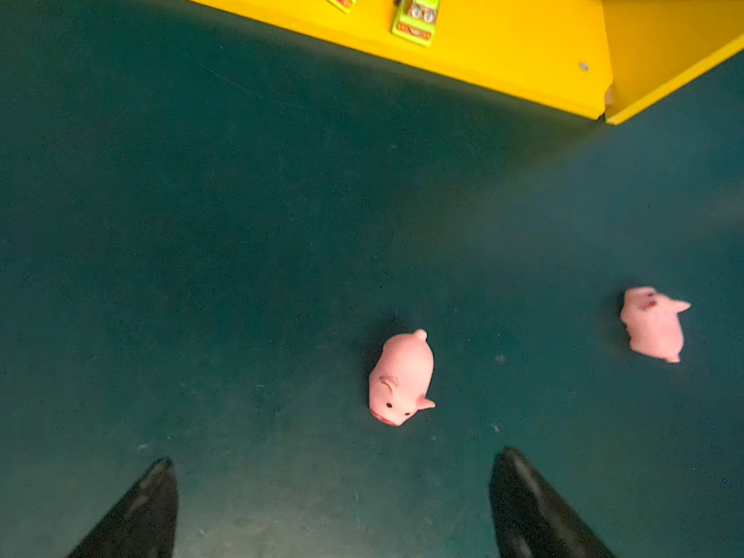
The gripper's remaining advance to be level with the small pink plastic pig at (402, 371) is 0.112 metres.
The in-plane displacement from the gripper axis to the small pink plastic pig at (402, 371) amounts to 0.040 metres to the right and 0.082 metres down.
